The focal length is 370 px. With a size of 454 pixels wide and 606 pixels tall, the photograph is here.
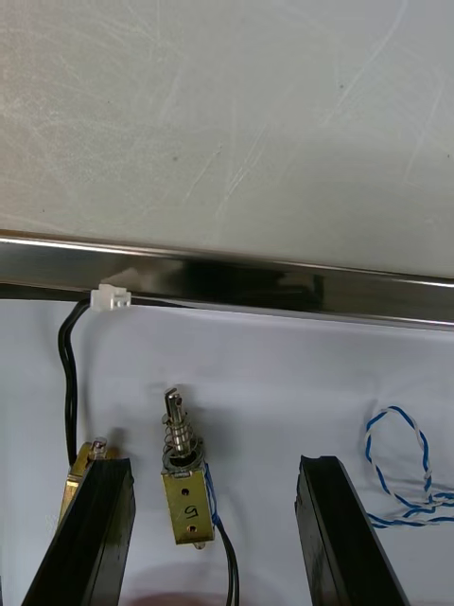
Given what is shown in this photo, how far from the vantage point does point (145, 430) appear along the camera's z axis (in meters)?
0.127

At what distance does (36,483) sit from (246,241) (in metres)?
0.113

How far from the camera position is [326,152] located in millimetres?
105

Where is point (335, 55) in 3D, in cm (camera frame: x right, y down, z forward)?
(3.1, -6.4, 9.8)

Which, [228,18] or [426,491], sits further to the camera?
[426,491]

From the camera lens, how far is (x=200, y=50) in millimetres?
97

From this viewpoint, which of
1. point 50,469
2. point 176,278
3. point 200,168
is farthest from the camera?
point 50,469

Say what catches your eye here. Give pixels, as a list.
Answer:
- black cable (68,380)

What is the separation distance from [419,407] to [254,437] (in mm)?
59

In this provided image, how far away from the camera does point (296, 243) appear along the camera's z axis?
112mm

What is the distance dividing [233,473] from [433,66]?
142mm

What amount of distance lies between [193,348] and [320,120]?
0.252ft

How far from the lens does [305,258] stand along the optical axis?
0.373ft

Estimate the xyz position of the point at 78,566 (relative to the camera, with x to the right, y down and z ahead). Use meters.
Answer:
(-0.028, 0.055, 0.074)

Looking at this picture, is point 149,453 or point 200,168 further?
point 149,453

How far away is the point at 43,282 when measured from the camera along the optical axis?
8.1 centimetres

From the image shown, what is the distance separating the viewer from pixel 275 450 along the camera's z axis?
132mm

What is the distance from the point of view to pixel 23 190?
0.104 metres
